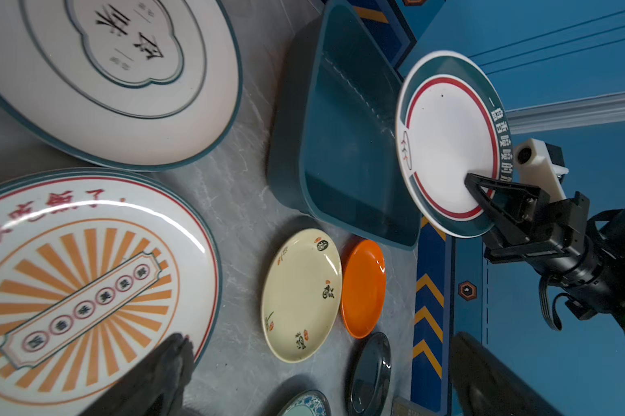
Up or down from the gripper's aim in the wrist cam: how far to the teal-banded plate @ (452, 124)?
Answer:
1.6 centimetres up
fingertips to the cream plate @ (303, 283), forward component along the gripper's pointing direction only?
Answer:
21.5 centimetres
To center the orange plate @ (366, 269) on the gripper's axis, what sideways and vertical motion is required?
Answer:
8.7 centimetres right / 24.1 centimetres down
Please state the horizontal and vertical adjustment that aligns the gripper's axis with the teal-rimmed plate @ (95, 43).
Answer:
15.5 centimetres left / 9.0 centimetres up
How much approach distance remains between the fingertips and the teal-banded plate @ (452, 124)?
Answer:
24.1 centimetres
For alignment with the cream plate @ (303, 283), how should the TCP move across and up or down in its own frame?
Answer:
1.8 centimetres left / 17.6 centimetres down
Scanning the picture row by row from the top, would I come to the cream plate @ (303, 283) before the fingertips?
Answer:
yes
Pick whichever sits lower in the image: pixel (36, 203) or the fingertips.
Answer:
the fingertips
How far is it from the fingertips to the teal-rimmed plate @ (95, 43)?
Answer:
23.7 centimetres
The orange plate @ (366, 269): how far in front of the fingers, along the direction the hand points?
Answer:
31.2 centimetres
